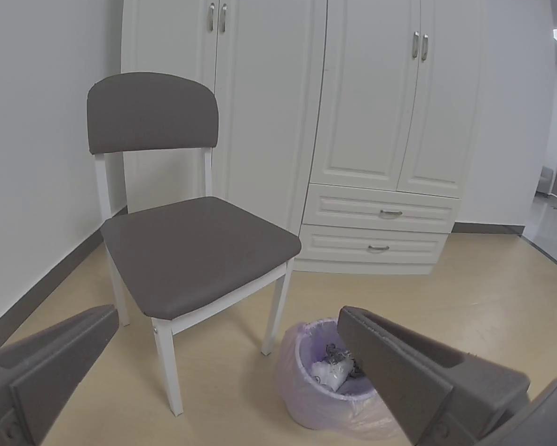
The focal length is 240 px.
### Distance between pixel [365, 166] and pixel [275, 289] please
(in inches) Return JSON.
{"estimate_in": 25.2}

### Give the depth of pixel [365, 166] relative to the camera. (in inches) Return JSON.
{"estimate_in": 38.8}

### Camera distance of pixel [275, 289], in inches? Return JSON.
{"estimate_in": 25.6}

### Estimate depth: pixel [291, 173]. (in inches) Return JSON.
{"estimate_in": 38.3}

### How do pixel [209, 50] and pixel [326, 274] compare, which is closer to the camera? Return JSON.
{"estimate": "pixel [209, 50]"}

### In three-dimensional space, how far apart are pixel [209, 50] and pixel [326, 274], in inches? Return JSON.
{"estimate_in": 43.5}

